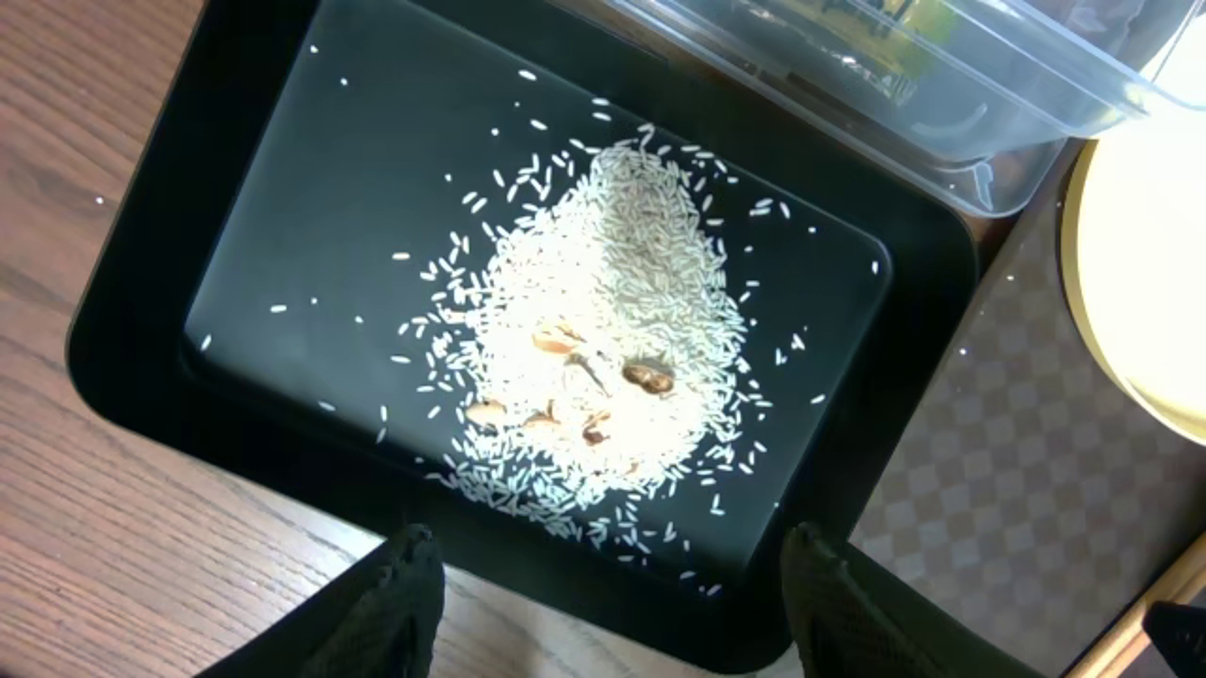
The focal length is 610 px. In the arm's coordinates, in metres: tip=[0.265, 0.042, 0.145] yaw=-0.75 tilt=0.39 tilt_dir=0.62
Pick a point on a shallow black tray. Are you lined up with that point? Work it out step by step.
Shallow black tray: at (247, 247)
Spot straight below the gripper: (574, 396)
Gap right in the image ≈ -0.127 m
Gap up in the image ≈ 0.057 m
Image right, in the arm's axes = (cos(yaw), sin(yaw)) = (cos(-0.75), sin(-0.75)) = (0.732, -0.682)
Image up, in the arm's axes = (-sin(yaw), cos(yaw)) = (0.682, 0.732)
Move = gap right · image right + gap up · image up = -0.127 · (0.732, -0.682) + 0.057 · (0.682, 0.732) = (-0.054, 0.128) m
Target = tip + move = (0.265, 0.042) + (-0.054, 0.128) = (0.211, 0.170) m
Length of the move = √((-0.054)² + 0.128²) = 0.139 m
Lined up (within 0.02 m)? 0.139 ≥ 0.02, so no
